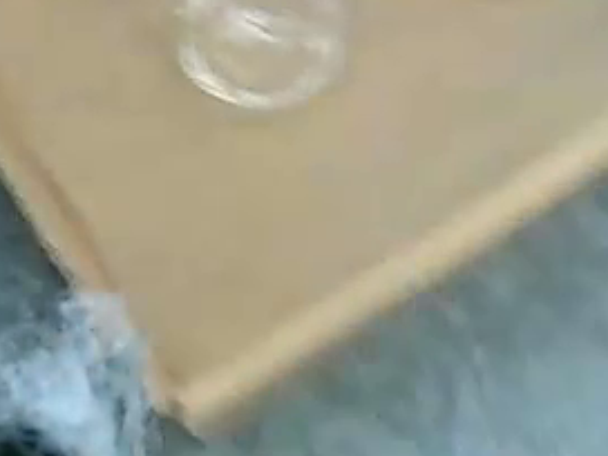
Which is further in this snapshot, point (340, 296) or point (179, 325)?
point (179, 325)

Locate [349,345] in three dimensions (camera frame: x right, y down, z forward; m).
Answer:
(0.009, 0.023, 0.202)

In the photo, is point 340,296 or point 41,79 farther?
point 41,79

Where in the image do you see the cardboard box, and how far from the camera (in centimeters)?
(472, 233), 16.5 centimeters

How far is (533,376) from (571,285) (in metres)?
0.02

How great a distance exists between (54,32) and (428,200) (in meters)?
0.09

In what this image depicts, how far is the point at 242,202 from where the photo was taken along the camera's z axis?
0.690 feet

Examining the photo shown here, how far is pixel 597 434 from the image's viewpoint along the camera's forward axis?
0.638 ft

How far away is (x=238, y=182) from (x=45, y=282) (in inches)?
1.82

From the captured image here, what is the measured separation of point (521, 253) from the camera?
8.08 inches

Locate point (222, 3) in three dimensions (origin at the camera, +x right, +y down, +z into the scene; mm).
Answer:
(-18, -50, 225)

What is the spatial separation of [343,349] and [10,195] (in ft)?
0.26

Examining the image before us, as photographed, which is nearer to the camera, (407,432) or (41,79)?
(407,432)

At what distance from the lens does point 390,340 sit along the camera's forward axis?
0.20 metres

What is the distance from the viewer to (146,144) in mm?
216

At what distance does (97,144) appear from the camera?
21.6 cm

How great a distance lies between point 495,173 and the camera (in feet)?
0.69

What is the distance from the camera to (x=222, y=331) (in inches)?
7.95
